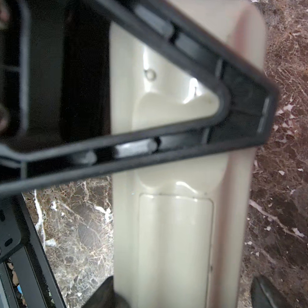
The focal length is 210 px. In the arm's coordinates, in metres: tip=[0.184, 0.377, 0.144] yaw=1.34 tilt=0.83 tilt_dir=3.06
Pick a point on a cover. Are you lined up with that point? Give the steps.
Cover: pixel (176, 259)
Going straight down, the gripper lands at: (182, 287)
Gap right in the picture ≈ 0.003 m
Gap up in the picture ≈ 0.013 m
Picture right, in the arm's axes = (cos(yaw), sin(yaw)) = (cos(1.34), sin(1.34)) = (0.229, 0.973)
Picture up, in the arm's axes = (-sin(yaw), cos(yaw)) = (-0.973, 0.229)
Move = gap right · picture right + gap up · picture up = 0.003 · (0.229, 0.973) + 0.013 · (-0.973, 0.229) = (-0.012, 0.006) m
Target = tip + move = (0.184, 0.377) + (-0.012, 0.006) = (0.172, 0.383) m
Length of the move = √((-0.012)² + 0.006²) = 0.013 m
Lined up (within 0.02 m)? 0.013 < 0.02, so yes
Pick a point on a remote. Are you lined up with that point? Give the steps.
Remote: pixel (180, 183)
Going straight down, the gripper lands at: (182, 287)
Gap right in the picture ≈ 0.007 m
Gap up in the picture ≈ 0.033 m
Picture right, in the arm's axes = (cos(yaw), sin(yaw)) = (cos(1.34), sin(1.34)) = (0.229, 0.973)
Picture up, in the arm's axes = (-sin(yaw), cos(yaw)) = (-0.973, 0.229)
Move = gap right · picture right + gap up · picture up = 0.007 · (0.229, 0.973) + 0.033 · (-0.973, 0.229) = (-0.031, 0.014) m
Target = tip + move = (0.184, 0.377) + (-0.031, 0.014) = (0.153, 0.391) m
Length of the move = √((-0.031)² + 0.014²) = 0.034 m
Lined up (within 0.02 m)? 0.034 ≥ 0.02, so no
